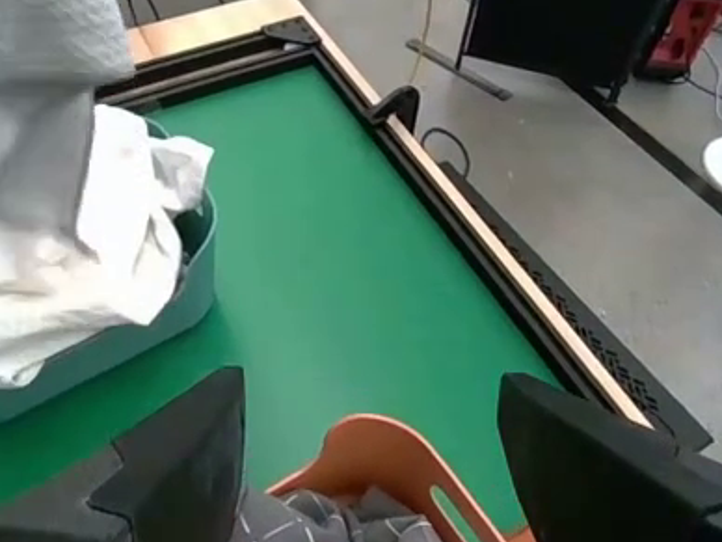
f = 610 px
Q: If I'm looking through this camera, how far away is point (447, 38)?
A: Approx. 2.430 m.
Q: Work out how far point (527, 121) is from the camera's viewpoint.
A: Approx. 2.155 m.
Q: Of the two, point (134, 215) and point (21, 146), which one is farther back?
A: Point (134, 215).
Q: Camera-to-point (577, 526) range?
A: Approx. 0.080 m.
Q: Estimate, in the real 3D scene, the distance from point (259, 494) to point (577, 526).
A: Approx. 0.325 m.
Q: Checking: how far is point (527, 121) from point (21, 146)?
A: Approx. 2.005 m.
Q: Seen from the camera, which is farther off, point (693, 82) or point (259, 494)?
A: Point (693, 82).
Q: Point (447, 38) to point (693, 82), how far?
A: Approx. 0.935 m.
